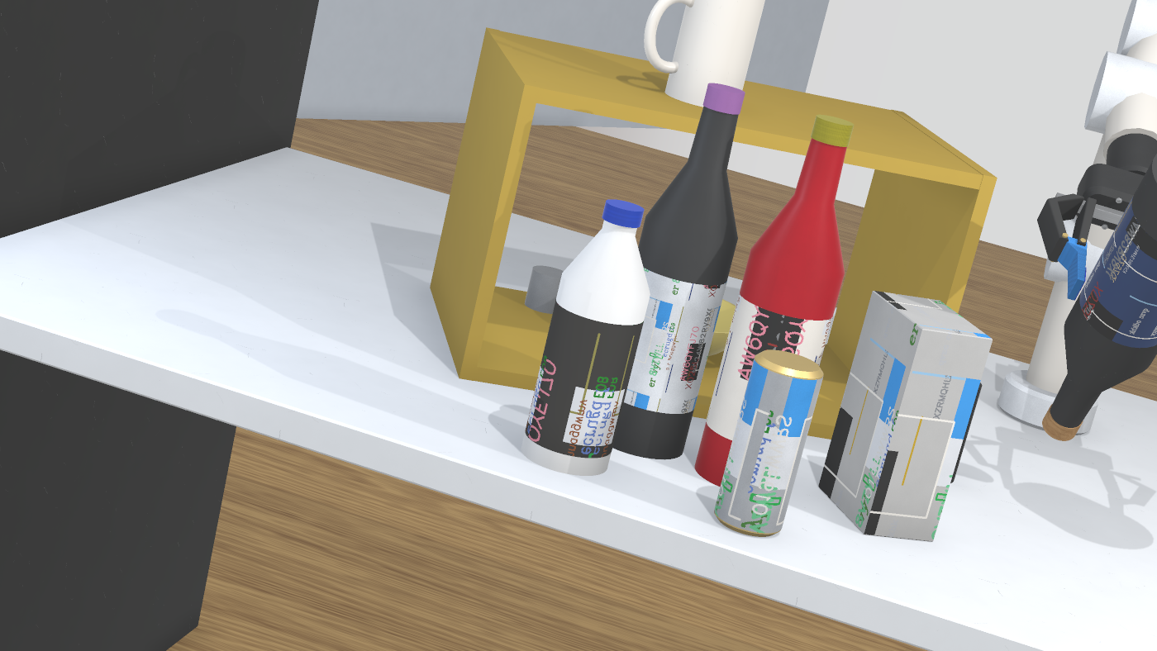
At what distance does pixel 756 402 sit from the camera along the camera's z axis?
155.5 centimetres

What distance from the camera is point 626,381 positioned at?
1619 millimetres

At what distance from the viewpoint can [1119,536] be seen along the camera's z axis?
1779mm

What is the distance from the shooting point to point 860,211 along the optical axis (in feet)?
20.319

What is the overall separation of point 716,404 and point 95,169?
695 mm

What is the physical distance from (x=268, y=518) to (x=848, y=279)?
1220 millimetres

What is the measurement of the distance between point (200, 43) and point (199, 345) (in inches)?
21.31

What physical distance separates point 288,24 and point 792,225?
0.922 meters

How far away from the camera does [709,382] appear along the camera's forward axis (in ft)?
6.206

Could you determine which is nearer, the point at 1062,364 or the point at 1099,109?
the point at 1099,109

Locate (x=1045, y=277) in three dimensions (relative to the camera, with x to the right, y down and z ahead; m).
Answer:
(0.453, -0.046, 2.035)

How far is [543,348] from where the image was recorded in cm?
187.7

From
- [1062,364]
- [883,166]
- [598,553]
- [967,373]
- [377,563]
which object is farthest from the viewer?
[598,553]

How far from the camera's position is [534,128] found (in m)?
6.278

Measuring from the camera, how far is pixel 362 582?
2.882 meters

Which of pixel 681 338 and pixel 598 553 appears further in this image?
pixel 598 553

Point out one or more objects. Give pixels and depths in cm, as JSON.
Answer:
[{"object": "mug", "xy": [706, 45], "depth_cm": 179.6}]

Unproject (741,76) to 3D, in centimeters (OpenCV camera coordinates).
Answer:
(14.1, -21.6, 181.7)
